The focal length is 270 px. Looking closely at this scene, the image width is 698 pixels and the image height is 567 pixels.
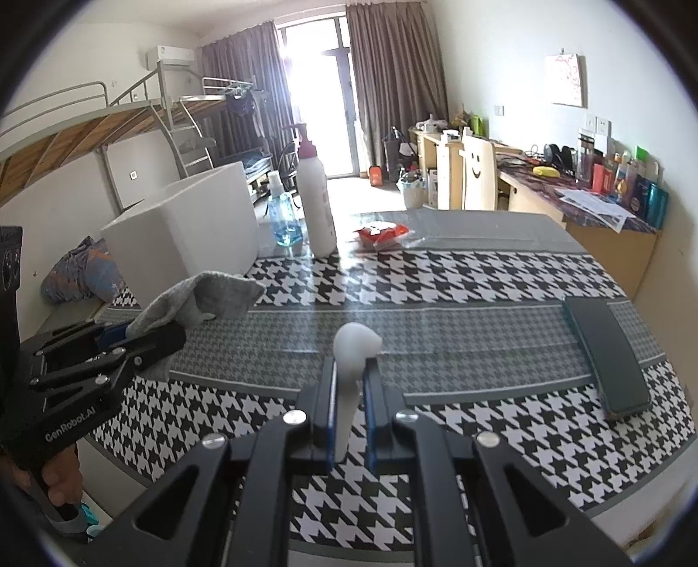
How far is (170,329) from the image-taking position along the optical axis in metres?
0.135

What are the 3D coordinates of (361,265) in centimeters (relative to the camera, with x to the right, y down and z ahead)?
(1.7, -4.3, 36.8)

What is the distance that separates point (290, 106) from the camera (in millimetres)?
2941

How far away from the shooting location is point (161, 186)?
2393mm

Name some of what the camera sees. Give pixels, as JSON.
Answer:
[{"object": "dark flat case", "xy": [604, 353]}]

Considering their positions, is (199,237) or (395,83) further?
(395,83)

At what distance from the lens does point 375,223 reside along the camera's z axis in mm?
419

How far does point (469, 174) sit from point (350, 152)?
2.915 meters

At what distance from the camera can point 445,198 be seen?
1.803 m

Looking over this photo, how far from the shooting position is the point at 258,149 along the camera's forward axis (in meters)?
3.245

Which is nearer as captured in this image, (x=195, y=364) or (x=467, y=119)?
(x=195, y=364)

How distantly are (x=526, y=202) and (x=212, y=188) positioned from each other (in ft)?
2.772

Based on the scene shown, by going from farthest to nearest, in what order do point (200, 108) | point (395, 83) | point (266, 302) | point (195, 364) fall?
1. point (395, 83)
2. point (200, 108)
3. point (266, 302)
4. point (195, 364)

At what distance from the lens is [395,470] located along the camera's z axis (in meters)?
0.061

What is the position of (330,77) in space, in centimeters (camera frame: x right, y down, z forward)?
(-27.2, -307.8, 281.1)

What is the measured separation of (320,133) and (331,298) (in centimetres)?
387.3

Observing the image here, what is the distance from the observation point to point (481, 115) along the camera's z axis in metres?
1.854

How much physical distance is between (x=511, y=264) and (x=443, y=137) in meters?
1.663
